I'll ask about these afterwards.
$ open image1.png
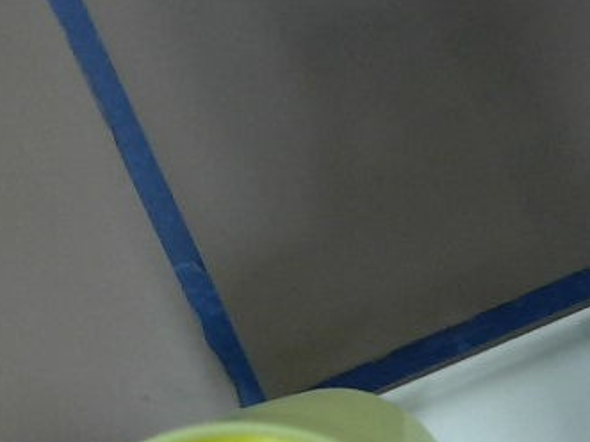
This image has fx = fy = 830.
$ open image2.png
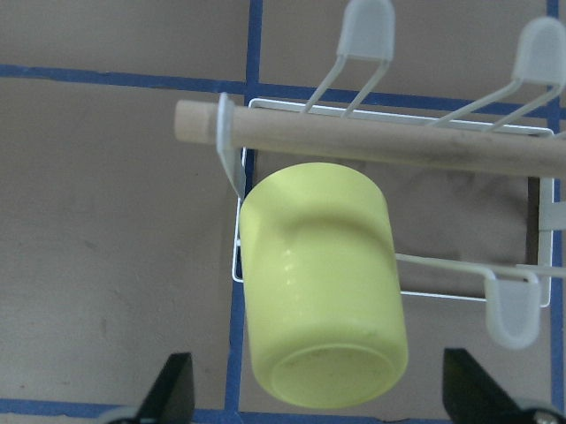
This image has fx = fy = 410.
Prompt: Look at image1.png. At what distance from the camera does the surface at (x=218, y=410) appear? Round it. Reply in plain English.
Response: The surface at (x=218, y=410) sits about 28cm away.

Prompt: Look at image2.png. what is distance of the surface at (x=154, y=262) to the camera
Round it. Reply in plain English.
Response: Close to 29cm.

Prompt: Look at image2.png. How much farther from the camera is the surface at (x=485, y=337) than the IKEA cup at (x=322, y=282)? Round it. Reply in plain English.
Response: Roughly 15cm.

